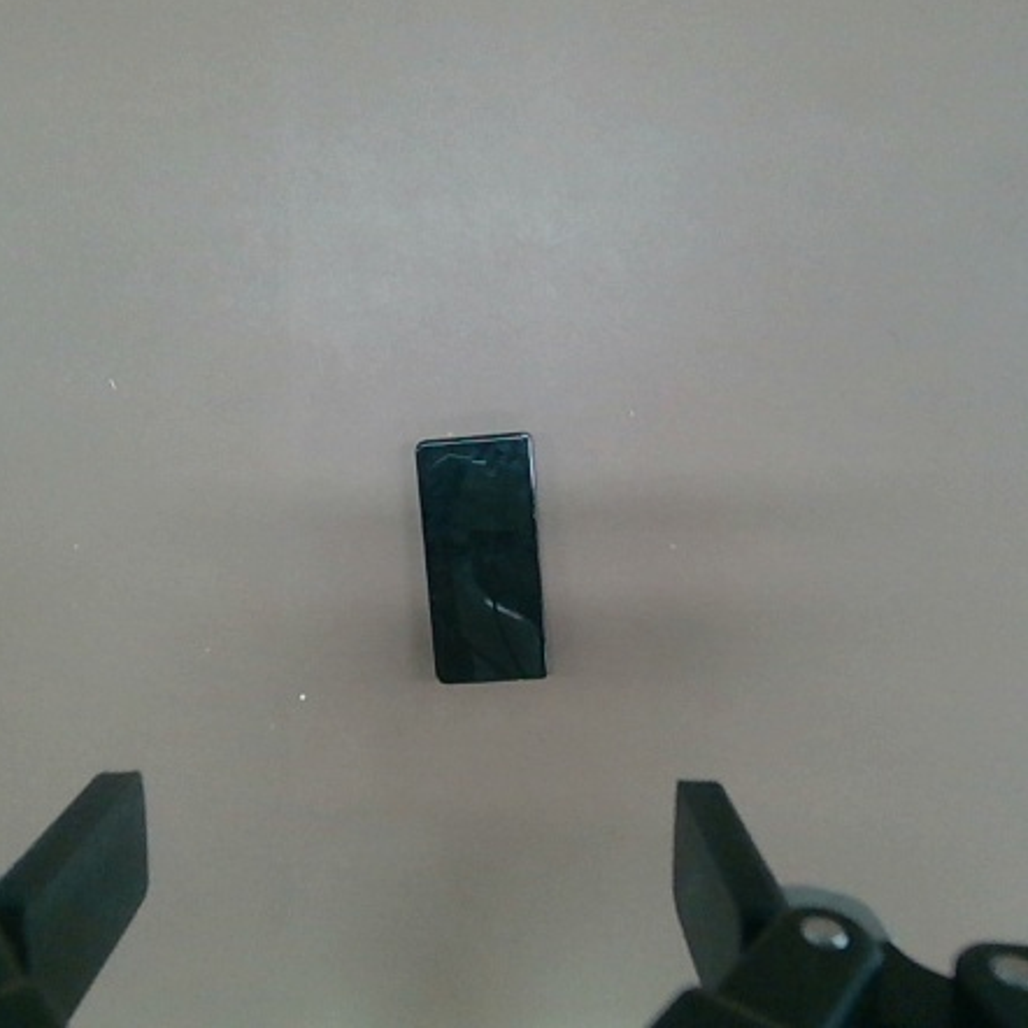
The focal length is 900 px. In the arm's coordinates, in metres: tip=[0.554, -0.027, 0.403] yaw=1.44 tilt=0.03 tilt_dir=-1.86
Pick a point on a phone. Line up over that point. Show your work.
Phone: at (480, 526)
Where the gripper would land: (475, 498)
Gap right in the image: about 0.003 m
Gap up in the image: about -0.018 m
Image right, in the arm's axes = (cos(yaw), sin(yaw)) = (cos(1.44), sin(1.44)) = (0.130, 0.991)
Image up, in the arm's axes = (-sin(yaw), cos(yaw)) = (-0.991, 0.130)
Move = gap right * image right + gap up * image up = 0.003 * (0.130, 0.991) + (-0.018) * (-0.991, 0.130) = (0.018, 0.001) m
New position = tip + move = (0.554, -0.027) + (0.018, 0.001) = (0.572, -0.026) m
Distance to move = sqrt(0.018^2 + 0.001^2) = 0.018 m
Lined up already (within 0.02 m)? 0.018 < 0.02, so yes
